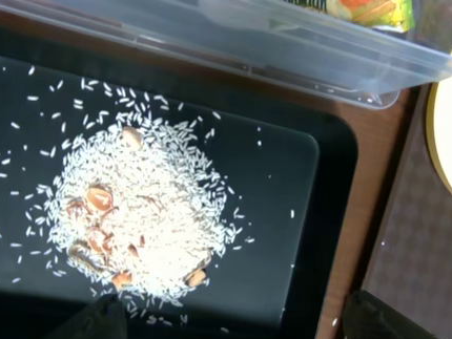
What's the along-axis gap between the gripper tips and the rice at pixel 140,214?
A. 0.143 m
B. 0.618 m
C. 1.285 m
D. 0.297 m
A. 0.143 m
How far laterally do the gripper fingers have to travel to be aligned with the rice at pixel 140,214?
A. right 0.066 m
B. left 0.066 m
B. left 0.066 m
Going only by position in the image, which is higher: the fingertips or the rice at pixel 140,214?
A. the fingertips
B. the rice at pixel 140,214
B. the rice at pixel 140,214
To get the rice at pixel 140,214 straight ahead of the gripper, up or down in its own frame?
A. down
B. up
A. down
